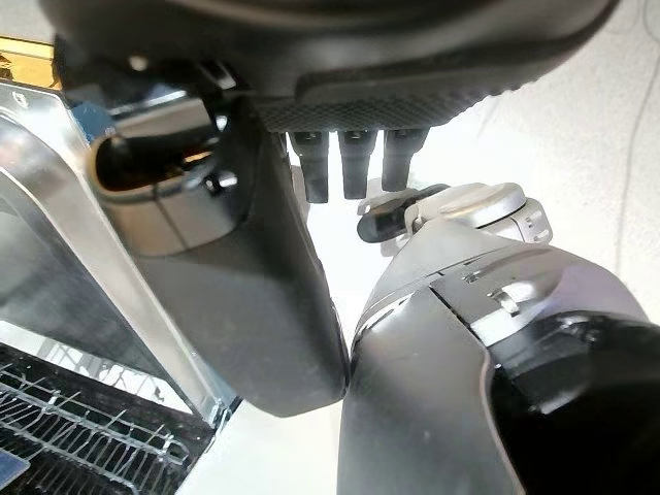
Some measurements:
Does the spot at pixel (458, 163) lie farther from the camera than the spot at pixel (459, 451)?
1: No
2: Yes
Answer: 2
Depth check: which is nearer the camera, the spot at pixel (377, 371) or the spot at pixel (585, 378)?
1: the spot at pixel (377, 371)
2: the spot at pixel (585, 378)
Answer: 2
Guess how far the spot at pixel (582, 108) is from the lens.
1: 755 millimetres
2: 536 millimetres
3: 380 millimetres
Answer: 2
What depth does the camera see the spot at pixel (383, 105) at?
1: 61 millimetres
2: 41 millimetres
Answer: 1
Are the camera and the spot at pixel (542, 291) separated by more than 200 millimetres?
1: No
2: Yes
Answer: 1
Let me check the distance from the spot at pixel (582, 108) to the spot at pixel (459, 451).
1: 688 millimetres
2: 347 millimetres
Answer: 1
